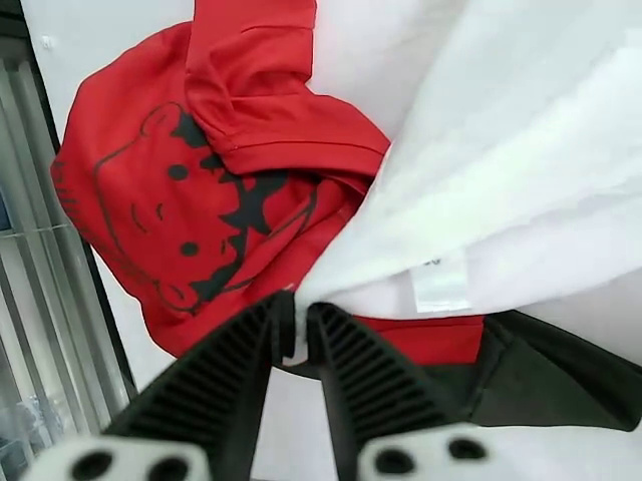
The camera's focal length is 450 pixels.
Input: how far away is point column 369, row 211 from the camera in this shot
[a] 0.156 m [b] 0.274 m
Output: [a] 0.156 m
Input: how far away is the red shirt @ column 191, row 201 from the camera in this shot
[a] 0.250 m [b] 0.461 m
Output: [a] 0.250 m
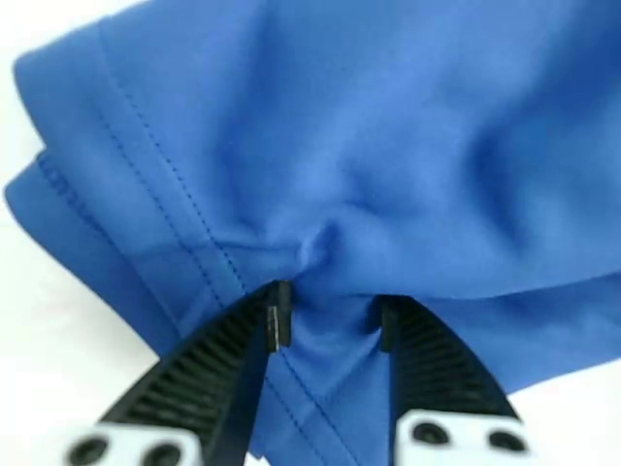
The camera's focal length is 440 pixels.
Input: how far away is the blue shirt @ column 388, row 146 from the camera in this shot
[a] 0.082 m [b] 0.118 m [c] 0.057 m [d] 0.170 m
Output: [b] 0.118 m
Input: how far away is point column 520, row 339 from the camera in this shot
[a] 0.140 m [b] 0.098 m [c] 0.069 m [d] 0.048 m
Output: [a] 0.140 m
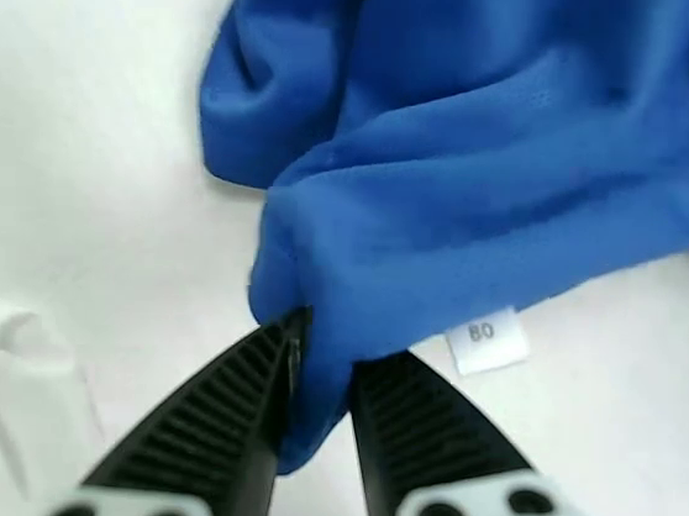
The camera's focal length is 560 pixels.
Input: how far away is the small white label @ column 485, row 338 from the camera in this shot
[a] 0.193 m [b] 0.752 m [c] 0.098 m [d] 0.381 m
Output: [a] 0.193 m
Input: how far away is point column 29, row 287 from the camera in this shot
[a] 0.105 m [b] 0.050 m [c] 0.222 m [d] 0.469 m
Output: [c] 0.222 m
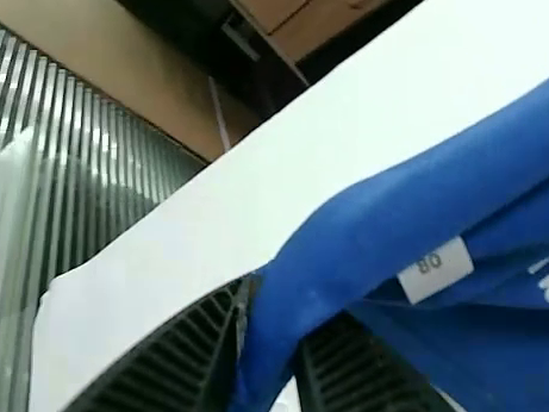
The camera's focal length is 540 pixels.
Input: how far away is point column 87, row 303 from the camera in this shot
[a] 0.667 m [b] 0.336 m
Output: [a] 0.667 m
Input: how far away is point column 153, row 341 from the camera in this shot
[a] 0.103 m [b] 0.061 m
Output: [a] 0.103 m
